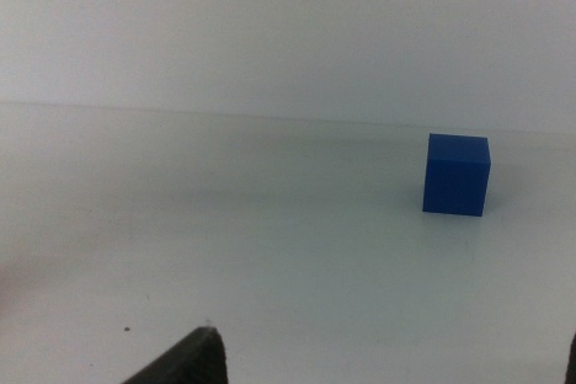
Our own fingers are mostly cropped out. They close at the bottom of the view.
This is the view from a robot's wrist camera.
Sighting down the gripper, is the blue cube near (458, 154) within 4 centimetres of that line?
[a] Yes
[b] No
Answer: b
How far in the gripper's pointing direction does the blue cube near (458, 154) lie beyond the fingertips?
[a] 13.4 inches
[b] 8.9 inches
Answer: a
